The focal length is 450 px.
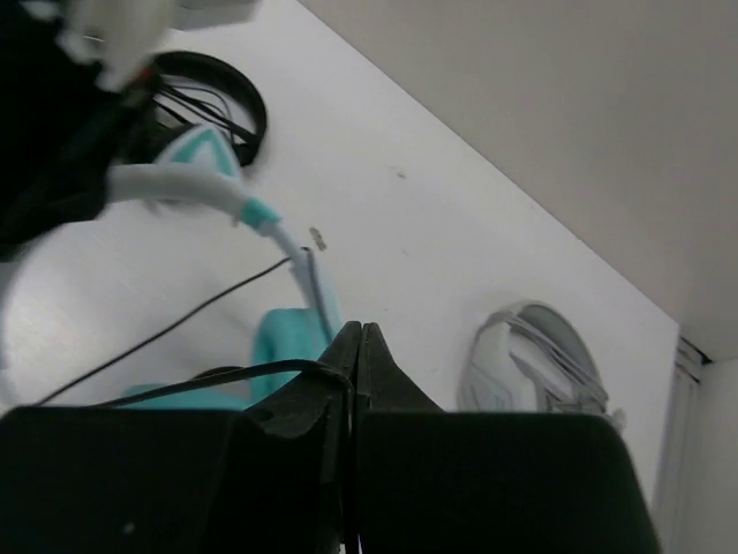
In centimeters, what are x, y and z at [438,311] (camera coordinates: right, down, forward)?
(7.4, 4.7, 56.6)

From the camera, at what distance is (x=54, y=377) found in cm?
37.9

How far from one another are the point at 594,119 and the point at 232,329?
0.516 m

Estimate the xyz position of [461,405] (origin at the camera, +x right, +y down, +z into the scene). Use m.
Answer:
(0.095, 0.151, 0.517)

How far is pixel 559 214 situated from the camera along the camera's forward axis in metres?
0.717

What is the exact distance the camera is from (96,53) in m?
0.154

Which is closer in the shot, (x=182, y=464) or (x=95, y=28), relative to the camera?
(x=182, y=464)

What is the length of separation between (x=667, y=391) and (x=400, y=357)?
1.479ft

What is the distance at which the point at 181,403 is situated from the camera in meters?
0.396

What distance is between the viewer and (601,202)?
0.665 m

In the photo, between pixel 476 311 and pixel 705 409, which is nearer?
pixel 476 311

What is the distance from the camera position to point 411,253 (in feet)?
1.915

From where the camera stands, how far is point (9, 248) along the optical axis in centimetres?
17.7

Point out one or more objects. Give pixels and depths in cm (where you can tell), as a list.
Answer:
- thin black cable [231,375]
- earcup [288,335]
- headband [185,185]: 27.8 cm

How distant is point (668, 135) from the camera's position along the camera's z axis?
21.82 inches

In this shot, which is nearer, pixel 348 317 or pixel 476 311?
pixel 348 317

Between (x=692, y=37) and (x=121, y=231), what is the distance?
62.5cm

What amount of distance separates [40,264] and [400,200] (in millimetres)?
404
